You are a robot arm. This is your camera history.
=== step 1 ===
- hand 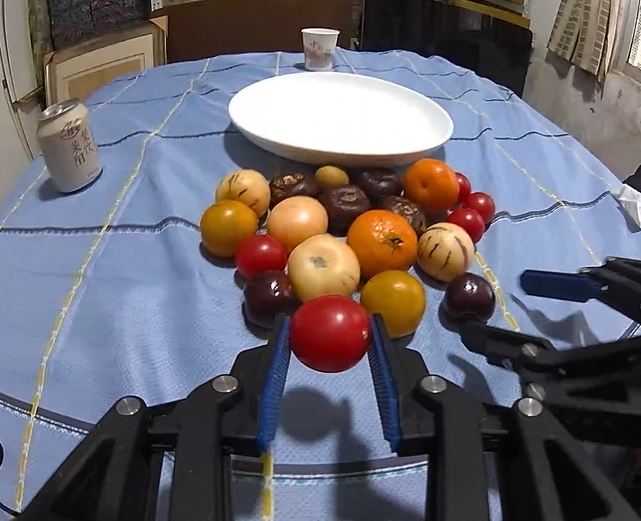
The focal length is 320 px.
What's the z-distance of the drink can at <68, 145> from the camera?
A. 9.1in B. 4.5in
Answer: A. 9.1in
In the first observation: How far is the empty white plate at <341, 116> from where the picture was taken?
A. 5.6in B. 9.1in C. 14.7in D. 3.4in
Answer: C. 14.7in
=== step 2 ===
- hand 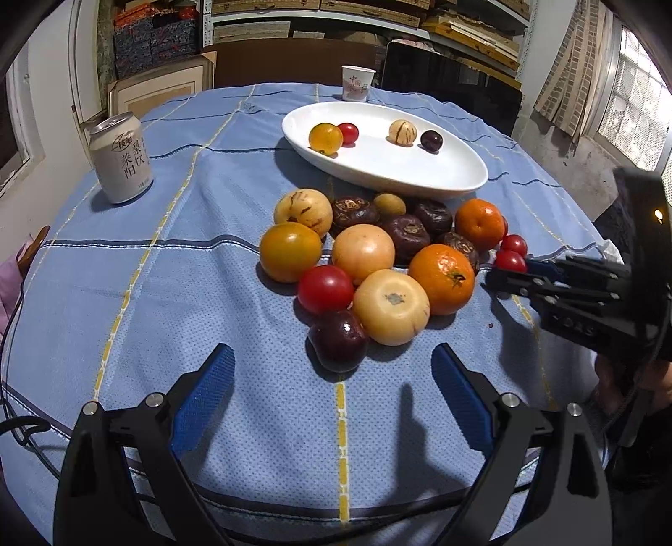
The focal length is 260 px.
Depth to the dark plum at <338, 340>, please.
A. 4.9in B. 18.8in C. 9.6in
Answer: A. 4.9in
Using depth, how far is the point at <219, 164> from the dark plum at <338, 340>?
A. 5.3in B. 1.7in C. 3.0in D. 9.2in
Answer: D. 9.2in
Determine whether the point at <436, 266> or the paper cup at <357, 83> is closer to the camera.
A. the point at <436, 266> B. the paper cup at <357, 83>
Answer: A. the point at <436, 266>
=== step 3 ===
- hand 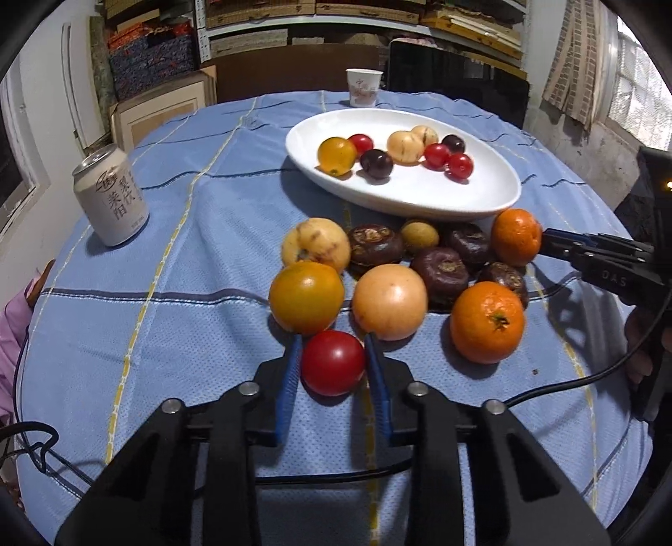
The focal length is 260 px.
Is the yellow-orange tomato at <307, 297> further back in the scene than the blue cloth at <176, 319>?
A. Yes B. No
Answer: B. No
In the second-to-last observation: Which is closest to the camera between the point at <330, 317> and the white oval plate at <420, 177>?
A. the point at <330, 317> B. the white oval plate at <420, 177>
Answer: A. the point at <330, 317>
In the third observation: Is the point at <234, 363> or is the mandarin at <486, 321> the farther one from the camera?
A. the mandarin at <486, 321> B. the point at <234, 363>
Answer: B. the point at <234, 363>
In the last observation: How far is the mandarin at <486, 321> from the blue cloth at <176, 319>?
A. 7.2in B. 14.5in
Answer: A. 7.2in
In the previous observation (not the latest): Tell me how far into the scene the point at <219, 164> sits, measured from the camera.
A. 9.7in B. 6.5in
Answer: A. 9.7in
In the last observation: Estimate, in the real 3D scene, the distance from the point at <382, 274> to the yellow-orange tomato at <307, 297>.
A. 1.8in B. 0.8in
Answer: A. 1.8in
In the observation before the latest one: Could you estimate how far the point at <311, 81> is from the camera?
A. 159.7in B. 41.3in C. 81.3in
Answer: B. 41.3in
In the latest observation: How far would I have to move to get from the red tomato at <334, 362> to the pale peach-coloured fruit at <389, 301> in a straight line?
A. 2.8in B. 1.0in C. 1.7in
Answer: C. 1.7in
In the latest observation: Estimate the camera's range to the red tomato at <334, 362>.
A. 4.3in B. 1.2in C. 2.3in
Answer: A. 4.3in
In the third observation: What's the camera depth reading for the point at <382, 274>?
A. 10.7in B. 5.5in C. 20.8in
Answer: B. 5.5in
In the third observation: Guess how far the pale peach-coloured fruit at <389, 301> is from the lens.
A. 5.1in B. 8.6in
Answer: A. 5.1in
